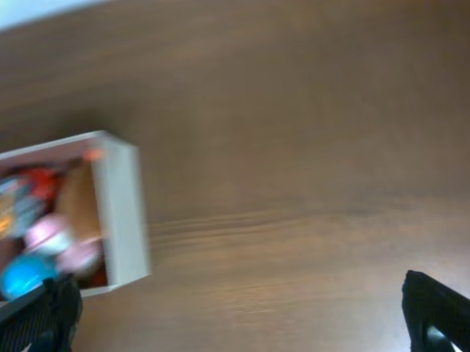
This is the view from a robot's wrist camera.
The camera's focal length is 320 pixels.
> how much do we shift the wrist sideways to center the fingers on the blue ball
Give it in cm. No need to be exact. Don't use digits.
Twenty-five centimetres left.
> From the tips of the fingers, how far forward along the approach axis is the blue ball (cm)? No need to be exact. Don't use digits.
Twenty-three centimetres.
